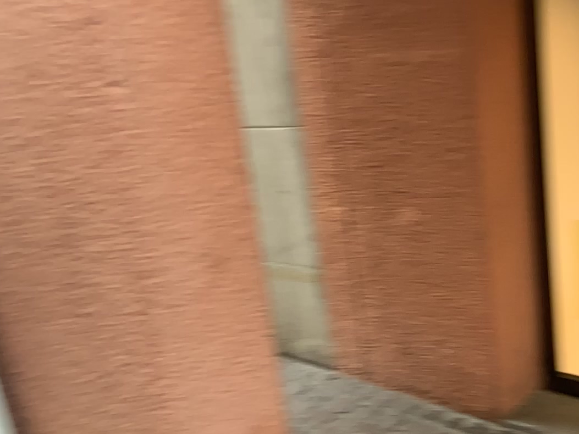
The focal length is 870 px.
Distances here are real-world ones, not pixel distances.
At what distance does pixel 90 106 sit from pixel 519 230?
2.01 m

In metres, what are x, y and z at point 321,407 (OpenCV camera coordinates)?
(0.10, 0.63, 2.87)

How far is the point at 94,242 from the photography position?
1675 millimetres

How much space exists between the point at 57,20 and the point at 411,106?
1.25 m

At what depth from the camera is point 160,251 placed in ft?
5.57

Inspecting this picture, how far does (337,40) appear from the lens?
267 cm

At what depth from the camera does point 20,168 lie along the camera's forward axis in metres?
1.74

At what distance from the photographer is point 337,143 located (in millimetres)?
2774

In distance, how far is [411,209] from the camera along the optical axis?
265 cm

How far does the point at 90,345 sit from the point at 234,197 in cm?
129

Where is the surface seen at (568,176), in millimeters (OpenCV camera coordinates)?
(1087, -159, 3340)

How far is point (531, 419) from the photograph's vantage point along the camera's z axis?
2624 mm

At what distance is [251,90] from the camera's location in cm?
301

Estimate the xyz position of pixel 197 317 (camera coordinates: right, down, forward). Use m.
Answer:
(-0.19, 0.20, 1.78)

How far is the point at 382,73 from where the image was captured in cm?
259
